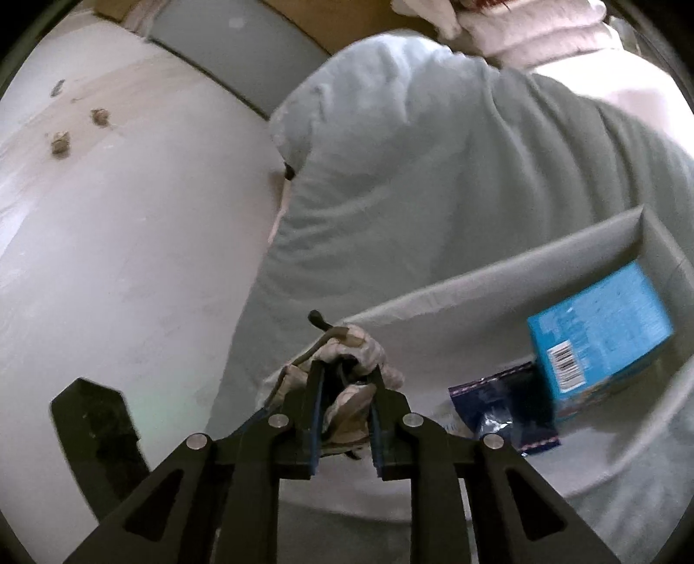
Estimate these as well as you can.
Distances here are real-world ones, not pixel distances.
The spot at (278, 305) and the spot at (325, 174) are 7.3 inches apart.
Relative to the camera, the spot at (325, 174) is deeper than the spot at (382, 416) by 10.0 inches.
The depth at the spot at (380, 239) is 12.0 inches.
The camera sees the spot at (282, 277) at a depth of 13.6 inches.
Measured from the camera, the spot at (237, 219) is 29.0 inches away.
From where the picture was taken, the spot at (172, 371) is about 17.9 inches away.
